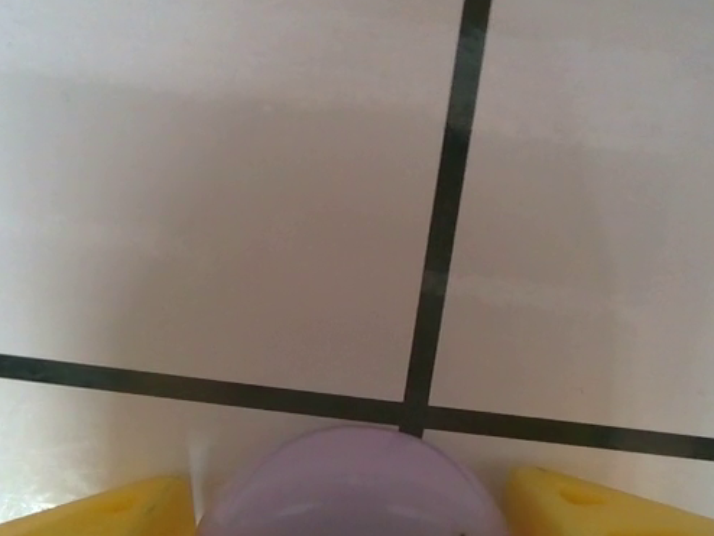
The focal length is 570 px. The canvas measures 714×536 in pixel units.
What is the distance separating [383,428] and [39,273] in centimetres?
5.8

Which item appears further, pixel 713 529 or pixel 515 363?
pixel 515 363

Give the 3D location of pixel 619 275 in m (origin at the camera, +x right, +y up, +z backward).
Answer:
(0.040, -0.001, -0.088)

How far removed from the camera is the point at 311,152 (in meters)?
0.083

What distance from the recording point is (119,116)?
8.1 centimetres

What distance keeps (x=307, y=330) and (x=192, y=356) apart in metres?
0.018

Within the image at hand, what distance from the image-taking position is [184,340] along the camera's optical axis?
0.283 ft

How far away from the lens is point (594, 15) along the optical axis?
8.2 cm

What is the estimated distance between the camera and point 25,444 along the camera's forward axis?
88mm

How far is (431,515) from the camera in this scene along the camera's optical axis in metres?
0.071

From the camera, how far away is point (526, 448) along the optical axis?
0.091 metres

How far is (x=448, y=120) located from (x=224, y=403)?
0.179ft

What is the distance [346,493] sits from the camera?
71mm

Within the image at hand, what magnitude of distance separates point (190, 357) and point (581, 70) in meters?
0.071

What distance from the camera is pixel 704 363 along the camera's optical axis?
90 millimetres

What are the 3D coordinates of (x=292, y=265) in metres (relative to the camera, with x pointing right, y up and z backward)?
(-0.010, 0.000, -0.085)

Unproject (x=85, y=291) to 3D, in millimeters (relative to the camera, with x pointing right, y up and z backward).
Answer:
(-41, -4, -84)

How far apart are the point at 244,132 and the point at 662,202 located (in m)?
0.062
